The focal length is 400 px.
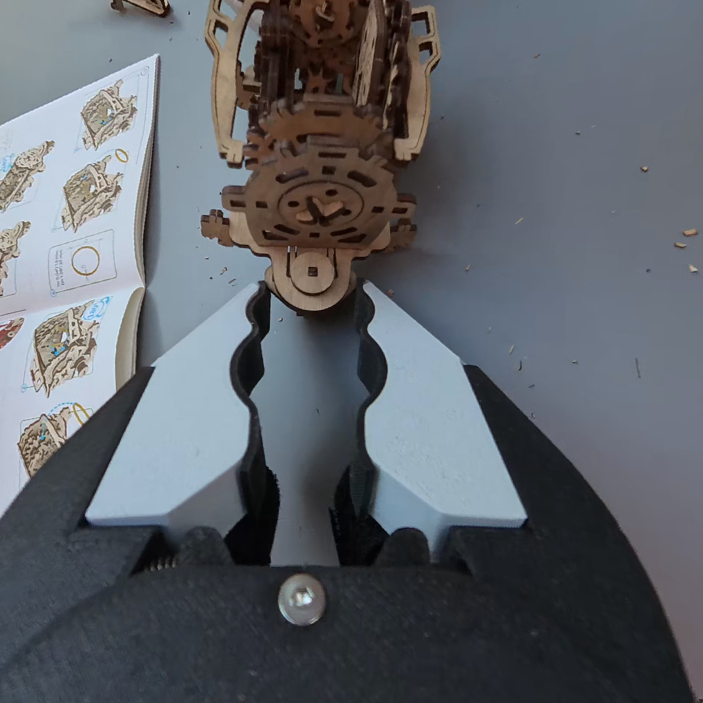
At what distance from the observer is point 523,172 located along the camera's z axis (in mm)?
150

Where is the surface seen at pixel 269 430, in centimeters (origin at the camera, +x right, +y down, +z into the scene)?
(-3.3, 3.0, 15.6)

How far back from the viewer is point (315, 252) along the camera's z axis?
0.12 m

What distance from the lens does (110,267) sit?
186mm

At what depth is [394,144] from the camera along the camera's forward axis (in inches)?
4.40

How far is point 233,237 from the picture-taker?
0.12 m

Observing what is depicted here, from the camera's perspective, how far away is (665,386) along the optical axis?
0.418 ft

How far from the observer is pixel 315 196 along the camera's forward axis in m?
0.10

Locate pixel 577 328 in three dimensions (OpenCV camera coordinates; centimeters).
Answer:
(7.1, -0.8, 13.6)

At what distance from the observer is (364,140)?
3.71 inches

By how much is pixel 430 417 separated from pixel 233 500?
4.1cm

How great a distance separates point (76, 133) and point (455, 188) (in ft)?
0.76

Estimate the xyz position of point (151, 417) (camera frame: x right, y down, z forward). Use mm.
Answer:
(-41, 13, 78)

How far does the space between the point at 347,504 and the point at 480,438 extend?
0.08 metres

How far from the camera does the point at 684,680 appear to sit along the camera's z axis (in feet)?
0.18

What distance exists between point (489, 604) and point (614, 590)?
0.02m

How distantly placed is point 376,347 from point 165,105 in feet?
0.68

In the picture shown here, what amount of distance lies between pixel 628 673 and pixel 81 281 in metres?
0.23
